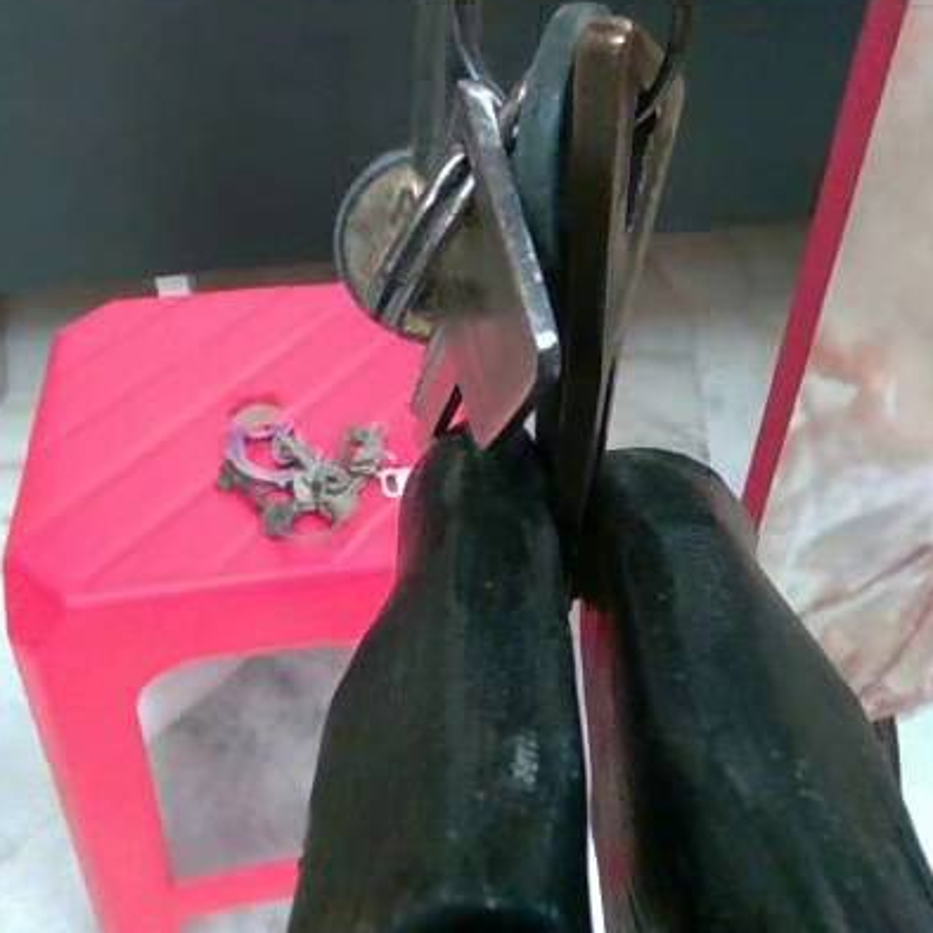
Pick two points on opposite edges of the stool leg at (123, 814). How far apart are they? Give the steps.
Real span ≈ 5.3 cm
Edges: (69, 828), (156, 806)
Apparent span = √((156 − 69)² + (828 − 806)²) = 90 px
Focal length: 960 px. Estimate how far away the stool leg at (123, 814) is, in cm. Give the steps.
Depth = focal length × real span / apparent span = 960 × 5.3 / 90 = 56.5 cm
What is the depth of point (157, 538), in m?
0.531
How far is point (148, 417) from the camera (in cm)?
60.2
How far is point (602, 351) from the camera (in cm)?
7.9
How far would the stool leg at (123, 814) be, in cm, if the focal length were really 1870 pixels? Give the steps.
Depth = focal length × real span / apparent span = 1870 × 5.3 / 90 = 110.1 cm
